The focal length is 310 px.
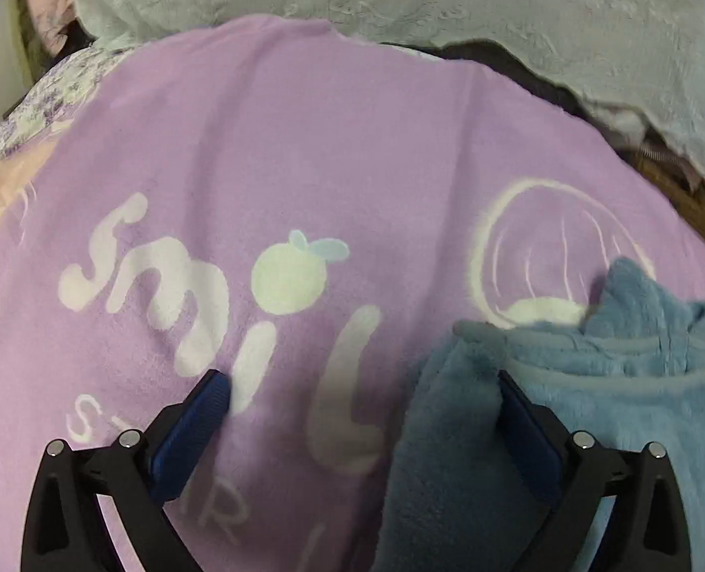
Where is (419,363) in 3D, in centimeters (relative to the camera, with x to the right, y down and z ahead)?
(2.6, 3.0, 11.3)

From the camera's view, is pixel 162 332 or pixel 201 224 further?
pixel 201 224

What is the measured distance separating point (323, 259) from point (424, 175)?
7.7 cm

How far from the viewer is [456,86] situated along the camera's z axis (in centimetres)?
20.9

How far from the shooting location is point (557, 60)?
243 millimetres

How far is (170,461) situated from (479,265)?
0.148 meters

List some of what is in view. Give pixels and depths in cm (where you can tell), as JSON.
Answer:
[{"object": "white printed circle", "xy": [560, 256], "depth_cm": 15.1}, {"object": "purple blanket", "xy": [269, 150], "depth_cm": 15.5}, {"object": "blue fleece garment", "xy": [610, 376]}]

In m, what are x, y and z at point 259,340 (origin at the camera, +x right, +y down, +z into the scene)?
(-0.034, 0.020, 0.106)

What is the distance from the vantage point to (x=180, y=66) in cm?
22.3

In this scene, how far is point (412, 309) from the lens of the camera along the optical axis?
0.405ft

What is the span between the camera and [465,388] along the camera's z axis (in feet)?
0.327

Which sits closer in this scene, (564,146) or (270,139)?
(270,139)

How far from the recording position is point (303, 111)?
173 millimetres

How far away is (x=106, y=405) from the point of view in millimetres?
83

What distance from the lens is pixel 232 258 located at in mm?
121

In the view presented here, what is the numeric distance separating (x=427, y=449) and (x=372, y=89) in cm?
22.1

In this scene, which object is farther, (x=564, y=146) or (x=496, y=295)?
(x=564, y=146)
